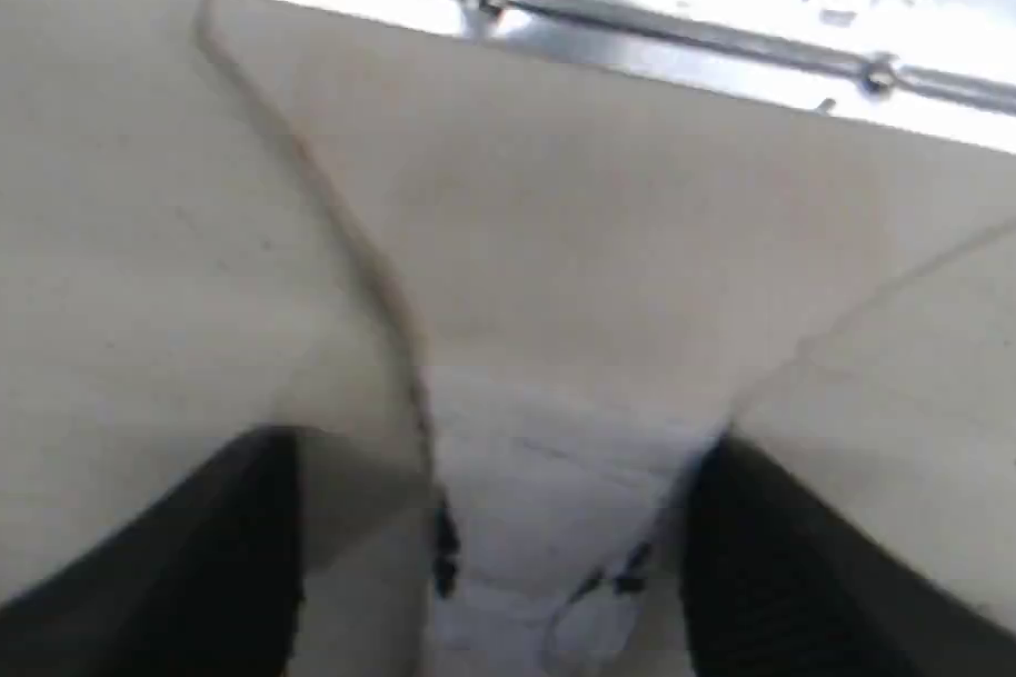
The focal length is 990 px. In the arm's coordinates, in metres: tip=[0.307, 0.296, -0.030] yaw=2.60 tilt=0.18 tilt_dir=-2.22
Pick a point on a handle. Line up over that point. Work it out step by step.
Handle: at (554, 510)
Going straight down, the gripper lands at: (489, 515)
Gap right in the image ≈ 0.006 m
Gap up in the image ≈ 0.005 m
Image right, in the arm's axes = (cos(yaw), sin(yaw)) = (cos(2.60), sin(2.60)) = (-0.857, 0.516)
Image up, in the arm's axes = (-sin(yaw), cos(yaw)) = (-0.516, -0.857)
Move = gap right * image right + gap up * image up = 0.006 * (-0.857, 0.516) + 0.005 * (-0.516, -0.857) = (-0.008, -0.001) m
New position = tip + move = (0.307, 0.296) + (-0.008, -0.001) = (0.299, 0.295) m
Distance to move = sqrt((-0.008)^2 + (-0.001)^2) = 0.008 m
Lined up already (within 0.02 m)? 0.008 < 0.02, so yes
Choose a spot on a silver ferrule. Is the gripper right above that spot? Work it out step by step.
Silver ferrule: at (660, 22)
Going straight down, the gripper lands at: (489, 515)
Gap right in the image ≈ 0.015 m
Gap up in the image ≈ 0.058 m
Image right, in the arm's axes = (cos(yaw), sin(yaw)) = (cos(2.60), sin(2.60)) = (-0.857, 0.516)
Image up, in the arm's axes = (-sin(yaw), cos(yaw)) = (-0.516, -0.857)
Move = gap right * image right + gap up * image up = 0.015 * (-0.857, 0.516) + 0.058 * (-0.516, -0.857) = (-0.043, -0.042) m
New position = tip + move = (0.307, 0.296) + (-0.043, -0.042) = (0.264, 0.254) m
Distance to move = sqrt((-0.043)^2 + (-0.042)^2) = 0.060 m
Lined up (within 0.02 m)? 0.060 >= 0.02, so no
